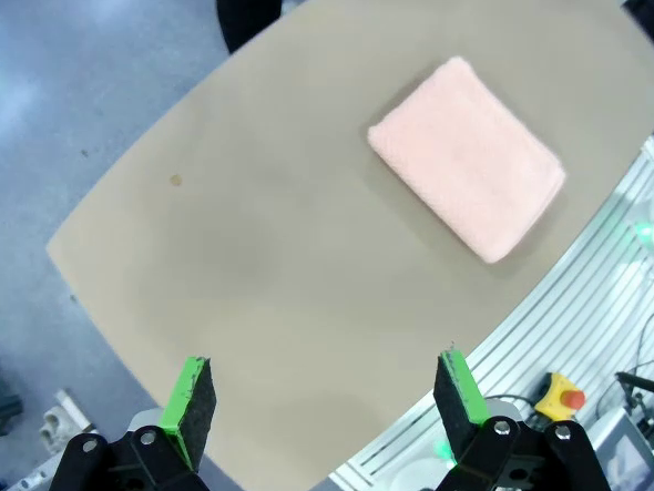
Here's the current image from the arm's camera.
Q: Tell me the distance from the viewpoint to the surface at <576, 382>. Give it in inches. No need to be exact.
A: 28in
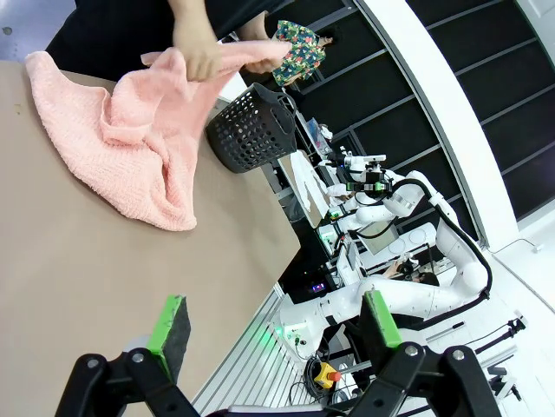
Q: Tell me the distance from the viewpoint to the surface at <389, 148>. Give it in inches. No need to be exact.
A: 164in
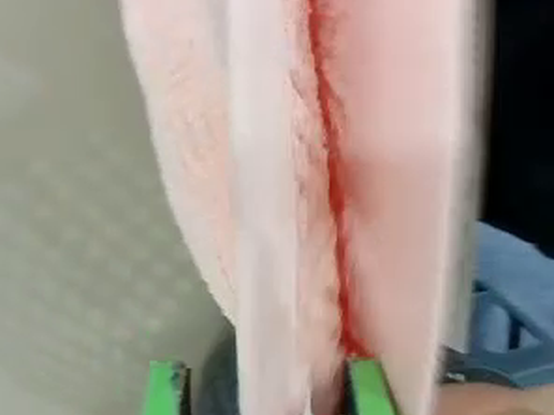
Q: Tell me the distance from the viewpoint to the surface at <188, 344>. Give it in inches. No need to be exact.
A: 22in
